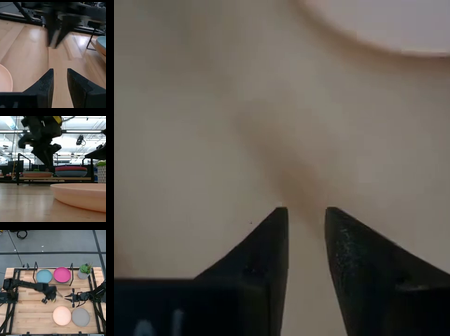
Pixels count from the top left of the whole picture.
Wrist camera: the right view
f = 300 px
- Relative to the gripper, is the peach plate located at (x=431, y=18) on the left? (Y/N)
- N
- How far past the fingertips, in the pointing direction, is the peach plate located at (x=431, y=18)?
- roughly 105 millimetres
